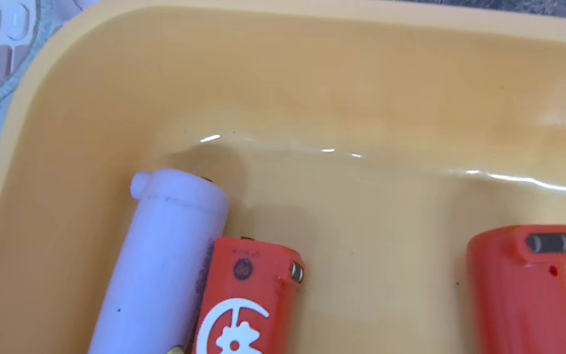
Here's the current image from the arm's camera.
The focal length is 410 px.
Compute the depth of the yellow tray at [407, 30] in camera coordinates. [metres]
Roughly 0.127 metres.

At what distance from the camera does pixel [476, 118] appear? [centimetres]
15.5 centimetres or so.

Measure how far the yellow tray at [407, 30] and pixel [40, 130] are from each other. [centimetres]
Close to 12.6 centimetres.

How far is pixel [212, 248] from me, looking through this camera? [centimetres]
About 18.0 centimetres.

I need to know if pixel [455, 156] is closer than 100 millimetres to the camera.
no

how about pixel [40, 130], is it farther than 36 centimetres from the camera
no

